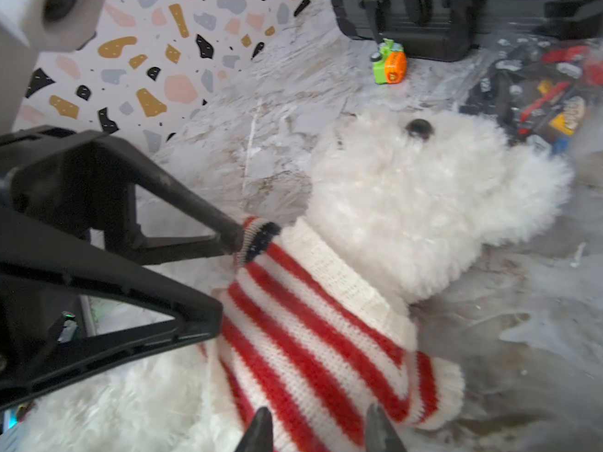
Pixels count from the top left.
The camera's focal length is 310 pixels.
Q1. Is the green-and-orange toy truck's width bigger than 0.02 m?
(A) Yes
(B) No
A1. A

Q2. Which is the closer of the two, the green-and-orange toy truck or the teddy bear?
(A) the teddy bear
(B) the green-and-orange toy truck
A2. A

